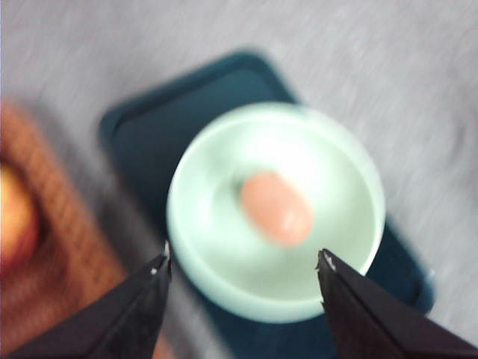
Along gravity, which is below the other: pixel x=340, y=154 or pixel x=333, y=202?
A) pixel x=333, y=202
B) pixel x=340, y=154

A)

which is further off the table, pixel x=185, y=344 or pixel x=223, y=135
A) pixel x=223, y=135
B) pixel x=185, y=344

A)

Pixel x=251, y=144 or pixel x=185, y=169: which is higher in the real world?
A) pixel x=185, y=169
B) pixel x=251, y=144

A)

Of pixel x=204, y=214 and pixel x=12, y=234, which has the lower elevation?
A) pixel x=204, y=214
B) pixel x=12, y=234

A)

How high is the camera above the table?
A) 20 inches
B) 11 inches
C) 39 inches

B)

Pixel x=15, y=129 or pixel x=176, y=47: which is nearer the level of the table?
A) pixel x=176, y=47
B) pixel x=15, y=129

A)

